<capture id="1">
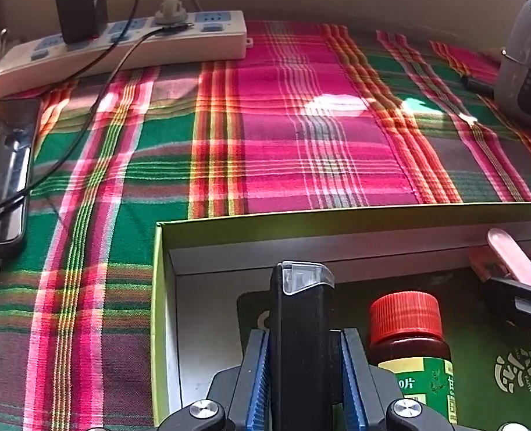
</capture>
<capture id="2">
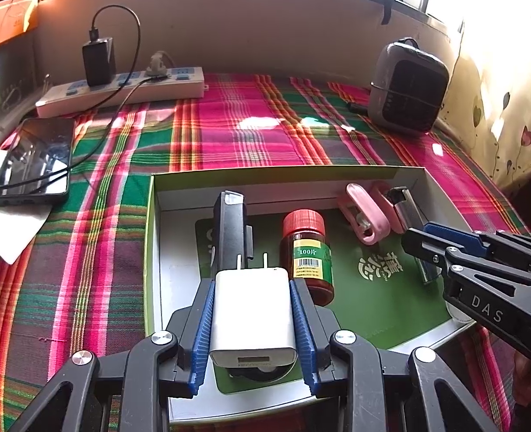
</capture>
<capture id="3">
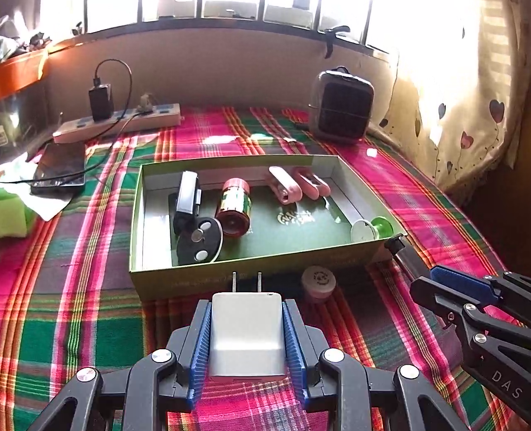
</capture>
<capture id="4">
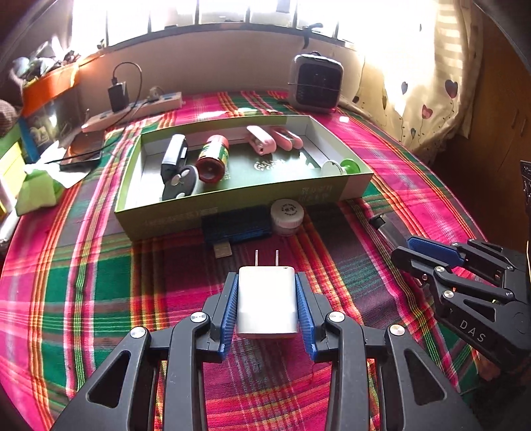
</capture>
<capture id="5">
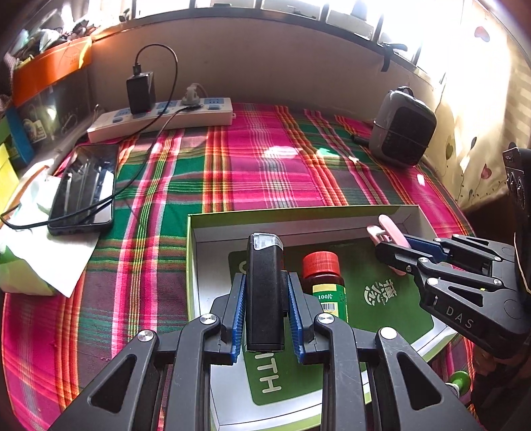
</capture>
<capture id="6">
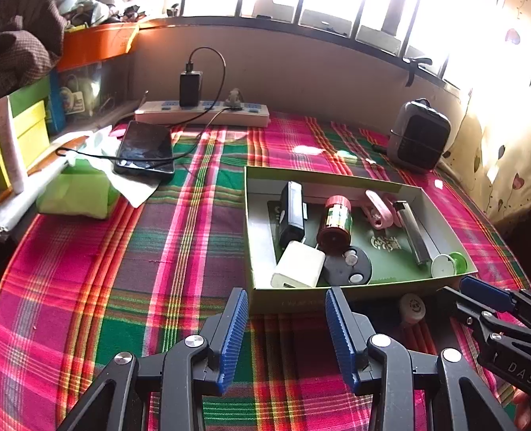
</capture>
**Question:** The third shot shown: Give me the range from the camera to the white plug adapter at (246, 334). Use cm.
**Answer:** 9.6 cm

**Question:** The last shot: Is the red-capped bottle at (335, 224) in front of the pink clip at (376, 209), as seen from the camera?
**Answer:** yes

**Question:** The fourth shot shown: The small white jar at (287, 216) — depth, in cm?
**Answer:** 15.8 cm

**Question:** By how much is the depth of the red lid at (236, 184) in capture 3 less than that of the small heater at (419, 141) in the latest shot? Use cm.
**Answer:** 14.1 cm

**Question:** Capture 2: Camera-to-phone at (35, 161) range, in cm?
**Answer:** 17.9 cm

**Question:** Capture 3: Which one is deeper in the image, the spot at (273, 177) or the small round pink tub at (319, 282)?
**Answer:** the spot at (273, 177)

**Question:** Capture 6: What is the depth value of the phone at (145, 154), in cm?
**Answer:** 27.4 cm

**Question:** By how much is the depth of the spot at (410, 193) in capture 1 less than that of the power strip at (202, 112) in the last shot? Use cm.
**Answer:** 20.9 cm

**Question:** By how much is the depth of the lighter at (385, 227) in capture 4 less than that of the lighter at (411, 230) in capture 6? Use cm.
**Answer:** 7.6 cm

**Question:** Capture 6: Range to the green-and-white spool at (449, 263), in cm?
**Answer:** 19.1 cm

